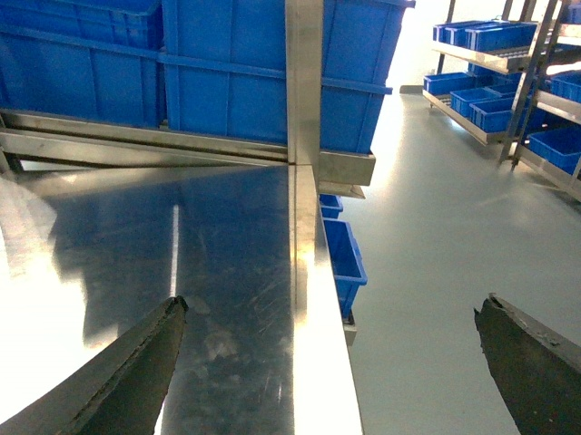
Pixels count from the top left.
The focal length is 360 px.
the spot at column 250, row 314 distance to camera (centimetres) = 38.4
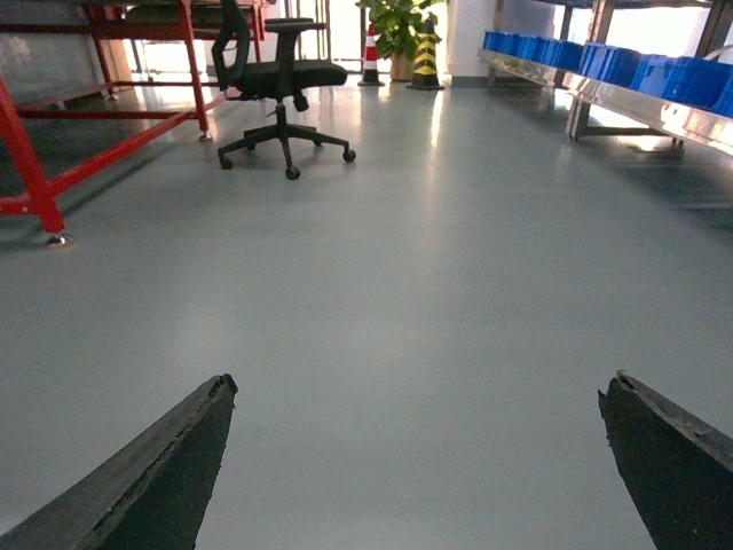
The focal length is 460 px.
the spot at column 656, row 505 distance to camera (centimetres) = 8.4
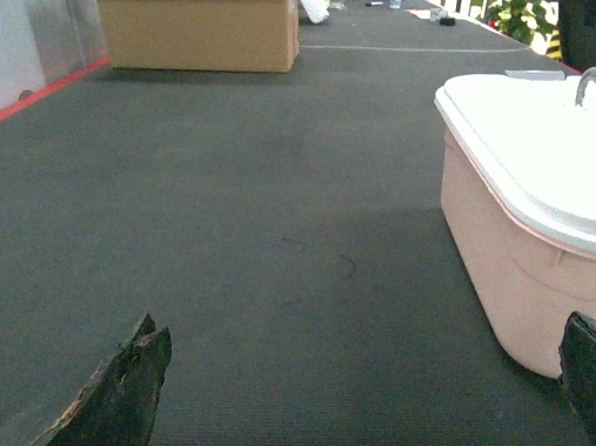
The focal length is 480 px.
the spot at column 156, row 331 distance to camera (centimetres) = 9.8
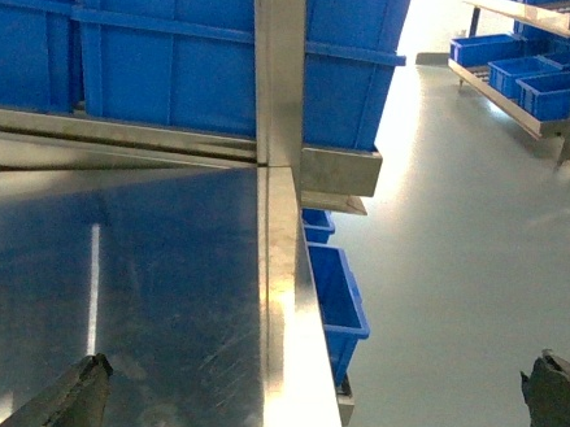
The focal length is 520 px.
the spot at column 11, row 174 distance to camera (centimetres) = 71.5
